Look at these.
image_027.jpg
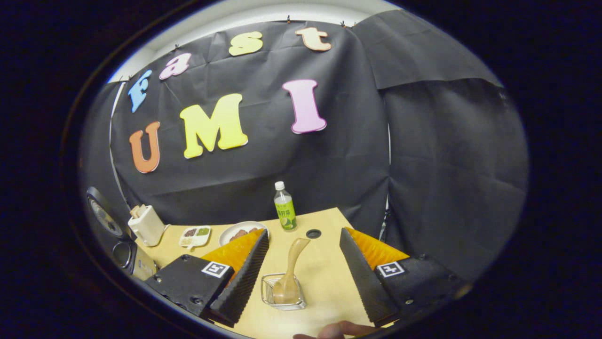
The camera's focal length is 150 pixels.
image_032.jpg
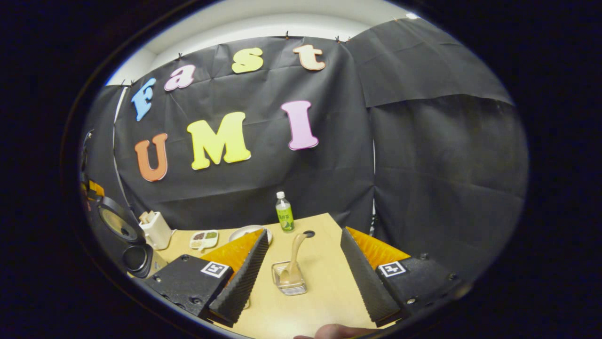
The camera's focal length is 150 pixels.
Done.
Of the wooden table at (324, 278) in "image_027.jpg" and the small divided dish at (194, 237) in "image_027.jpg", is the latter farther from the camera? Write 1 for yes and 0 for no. 1
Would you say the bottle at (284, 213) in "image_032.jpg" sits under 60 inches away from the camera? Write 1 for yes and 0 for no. 1
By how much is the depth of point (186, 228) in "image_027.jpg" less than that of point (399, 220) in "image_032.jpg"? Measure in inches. 7 inches.
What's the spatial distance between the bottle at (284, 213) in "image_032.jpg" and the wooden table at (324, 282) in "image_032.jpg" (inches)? Roughly 14 inches.
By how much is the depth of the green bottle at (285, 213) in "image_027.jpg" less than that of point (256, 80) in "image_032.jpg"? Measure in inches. 8 inches.
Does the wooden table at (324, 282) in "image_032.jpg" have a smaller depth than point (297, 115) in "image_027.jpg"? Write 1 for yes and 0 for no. 1
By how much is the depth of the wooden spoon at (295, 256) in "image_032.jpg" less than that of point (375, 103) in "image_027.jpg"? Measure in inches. 14 inches.
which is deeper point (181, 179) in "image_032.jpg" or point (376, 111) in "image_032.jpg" Point (376, 111) in "image_032.jpg".
